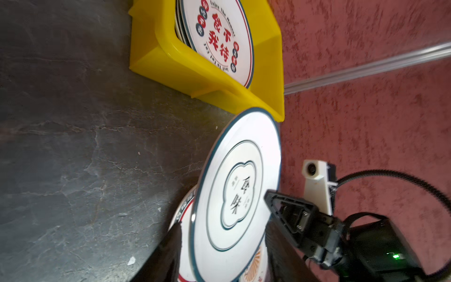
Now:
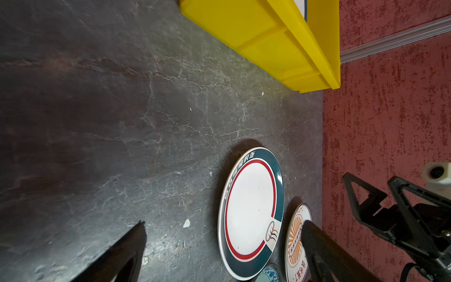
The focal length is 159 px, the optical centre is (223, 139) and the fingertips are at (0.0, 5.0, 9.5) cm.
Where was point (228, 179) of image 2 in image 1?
[176, 212]
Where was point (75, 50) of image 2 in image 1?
[17, 119]
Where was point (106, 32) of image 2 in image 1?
[51, 99]
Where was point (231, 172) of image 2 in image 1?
[179, 206]
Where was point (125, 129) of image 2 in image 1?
[67, 182]
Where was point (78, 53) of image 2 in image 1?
[19, 121]
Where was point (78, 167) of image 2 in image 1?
[12, 226]
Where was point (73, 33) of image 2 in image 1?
[15, 104]
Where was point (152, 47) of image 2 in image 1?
[99, 104]
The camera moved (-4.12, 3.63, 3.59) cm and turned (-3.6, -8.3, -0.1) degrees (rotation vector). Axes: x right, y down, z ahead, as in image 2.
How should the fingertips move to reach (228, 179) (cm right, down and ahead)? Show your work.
In image 1: (176, 212)
Lens distortion: small
Corrected for the turn = (176, 212) rotated by (3.6, 8.3, 0.1) degrees = (201, 198)
Parallax in x = 201 - 228 = -27 px
Pixels from centre = 201 - 223 = -22 px
Depth = (focal length · move right - pixels from centre · move ahead) / parallax = (159 · (-4.12) - (-22) · 3.59) / (-27) = (-655.08 - (-78.98)) / (-27) = -576.1 / (-27) = 21.3 cm
Right of the camera ≈ 0.6 cm
Down from the camera ≈ 4.9 cm
Offset = (right, down, depth) - fingertips = (0.6, 4.9, 21.3) - (0.0, 5.0, 9.5) = (0.6, -0.1, 11.8) cm
If I closed now, would that point be between the fingertips? no
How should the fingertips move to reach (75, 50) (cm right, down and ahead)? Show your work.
In image 1: (17, 119)
Lens distortion: small
Corrected for the turn = (17, 119) rotated by (3.6, 8.3, 0.1) degrees = (68, 112)
Parallax in y = 112 - 50 = 62 px
Pixels from centre = 112 - 139 = -27 px
Depth = (focal length · move down - pixels from centre · move ahead) / parallax = (159 · 3.63 - (-27) · 3.59) / 62 = (577.17 - (-96.93)) / 62 = 674.1 / 62 = 10.9 cm
Right of the camera ≈ -10.2 cm
Down from the camera ≈ -5.8 cm
Offset = (right, down, depth) - fingertips = (-10.2, -5.8, 10.9) - (0.0, 5.0, 9.5) = (-10.2, -10.8, 1.4) cm
If I closed now, would that point be between the fingertips? no
